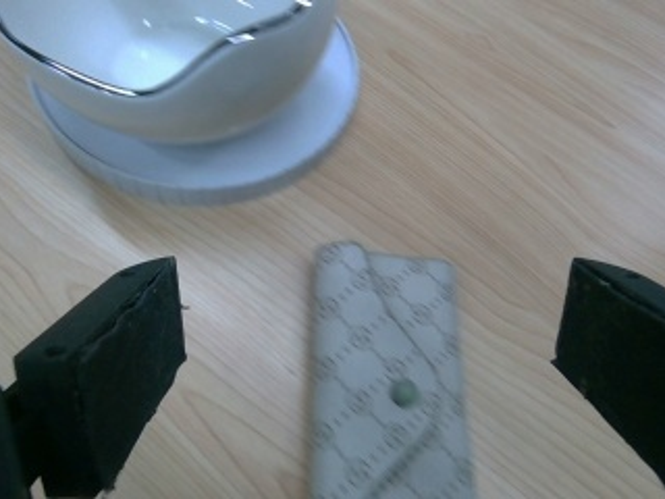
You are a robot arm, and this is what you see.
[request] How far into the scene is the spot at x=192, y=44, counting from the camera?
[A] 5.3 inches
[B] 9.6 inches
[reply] B
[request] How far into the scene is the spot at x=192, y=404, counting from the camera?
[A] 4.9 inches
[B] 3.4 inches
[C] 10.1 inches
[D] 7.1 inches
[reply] D
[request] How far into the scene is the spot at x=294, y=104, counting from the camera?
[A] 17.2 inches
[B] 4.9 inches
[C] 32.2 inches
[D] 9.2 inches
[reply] D
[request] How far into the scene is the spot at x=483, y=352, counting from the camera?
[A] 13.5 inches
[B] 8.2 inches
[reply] B
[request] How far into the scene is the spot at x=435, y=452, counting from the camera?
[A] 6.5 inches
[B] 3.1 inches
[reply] A
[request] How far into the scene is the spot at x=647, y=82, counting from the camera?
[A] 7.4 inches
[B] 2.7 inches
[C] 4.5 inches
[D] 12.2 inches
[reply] D
